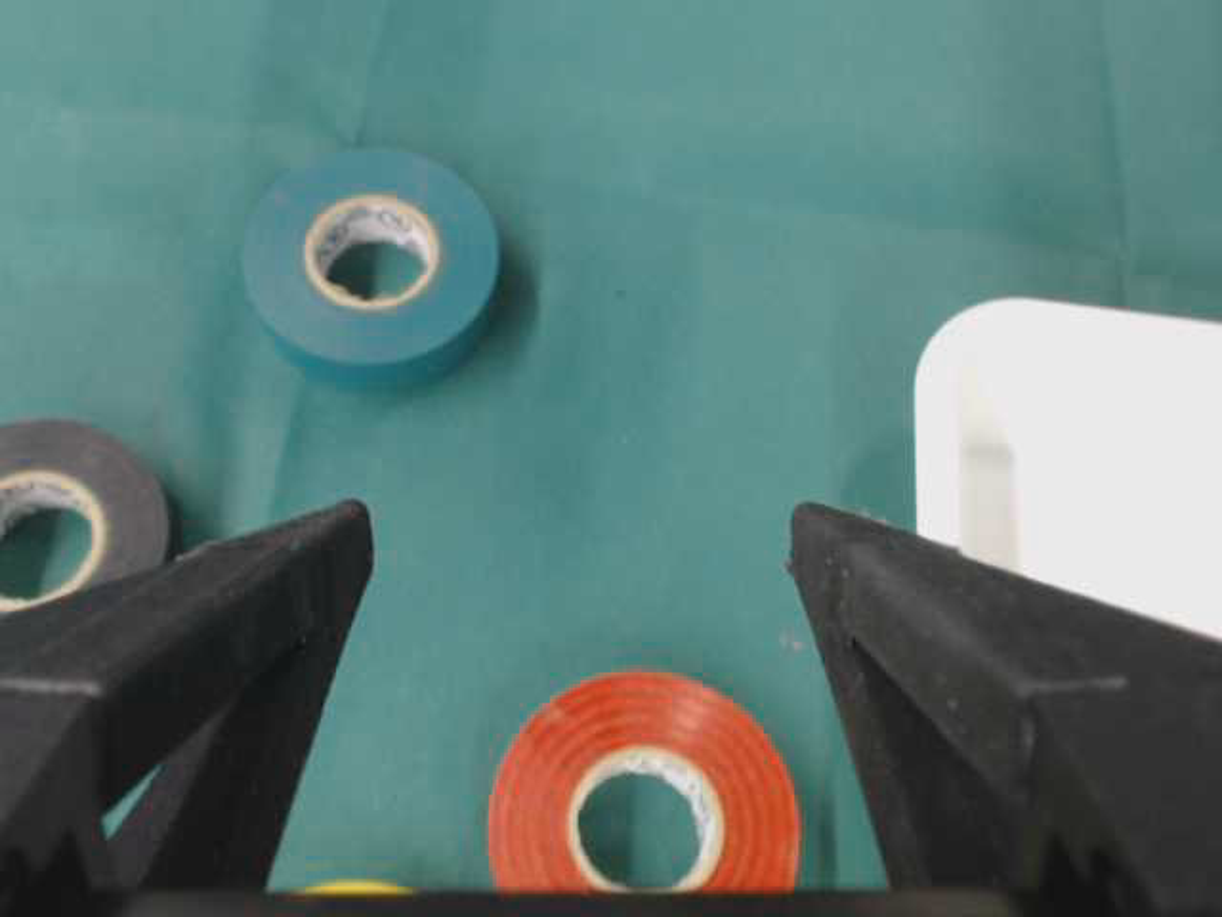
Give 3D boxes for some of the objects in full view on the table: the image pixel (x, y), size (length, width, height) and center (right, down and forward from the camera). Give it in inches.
blue tape roll: [308, 216]; [2.7, 2.6, 0.7]; [-2.6, -2.0, 13.4] in

